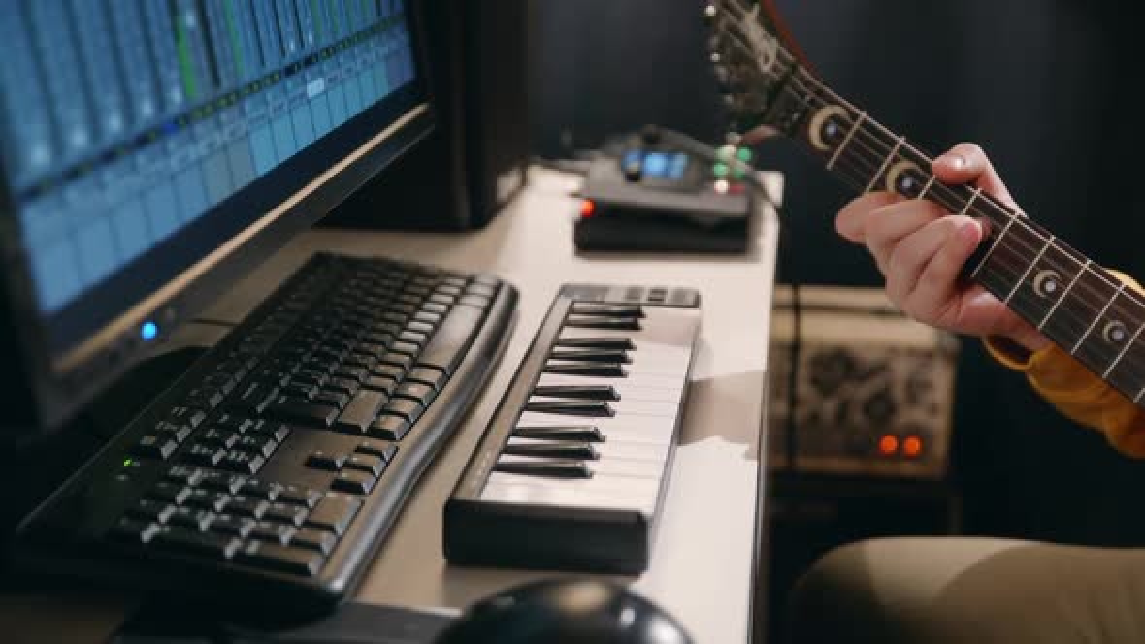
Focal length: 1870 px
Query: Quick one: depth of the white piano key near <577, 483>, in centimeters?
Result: 95.8
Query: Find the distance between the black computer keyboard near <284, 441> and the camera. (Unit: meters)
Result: 0.993
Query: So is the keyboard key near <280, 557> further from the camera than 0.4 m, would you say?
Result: yes
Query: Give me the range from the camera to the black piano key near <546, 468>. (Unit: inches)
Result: 38.1
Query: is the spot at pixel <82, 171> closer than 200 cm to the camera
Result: yes
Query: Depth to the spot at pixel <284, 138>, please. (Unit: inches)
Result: 42.4
